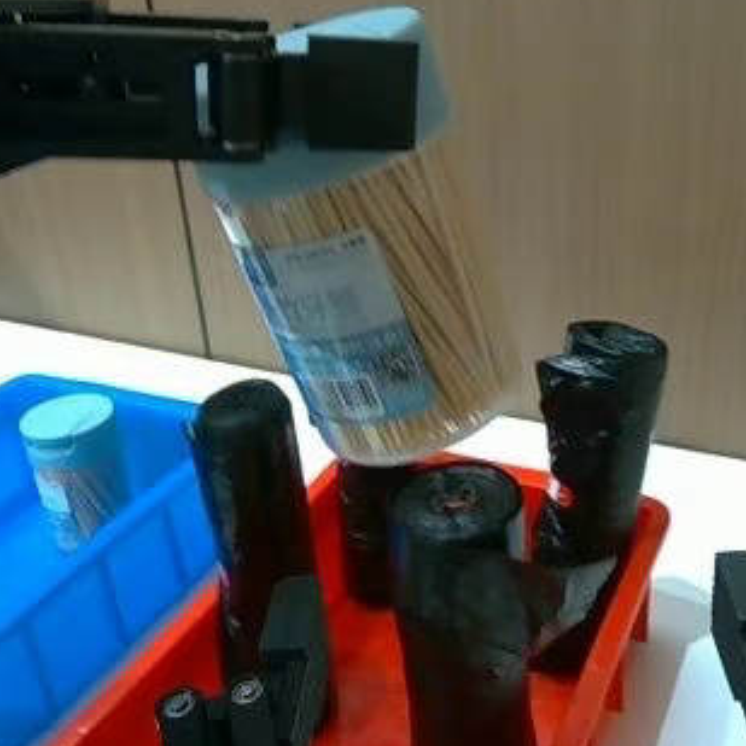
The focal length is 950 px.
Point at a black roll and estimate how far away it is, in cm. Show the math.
Location: (457, 522)
Opposite edges: (400, 636), (530, 628)
Apparent span = sqrt((530 - 400)**2 + (636 - 628)**2) = 130 px
Physical span ~ 4.4 cm
Depth = focal length * physical span / apparent span = 950 * 4.4 / 130 = 32.2 cm
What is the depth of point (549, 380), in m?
0.414
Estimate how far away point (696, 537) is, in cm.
55.2
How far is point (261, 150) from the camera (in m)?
0.141
